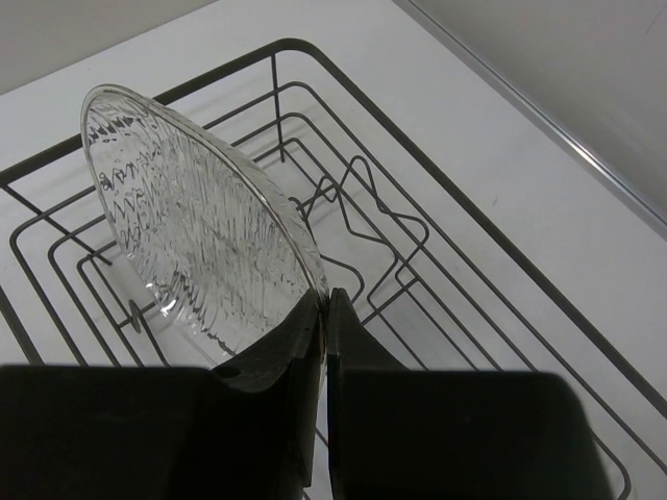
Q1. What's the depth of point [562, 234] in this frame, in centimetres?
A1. 39.4

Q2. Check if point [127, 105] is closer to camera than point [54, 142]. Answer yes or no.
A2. Yes

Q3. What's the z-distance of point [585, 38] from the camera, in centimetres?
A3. 43.1

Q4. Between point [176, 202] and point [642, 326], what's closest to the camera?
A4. point [176, 202]

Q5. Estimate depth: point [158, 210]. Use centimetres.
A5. 18.8

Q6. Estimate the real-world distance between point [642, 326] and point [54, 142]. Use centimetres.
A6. 55.8

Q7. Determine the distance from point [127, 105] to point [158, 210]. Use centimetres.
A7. 5.2

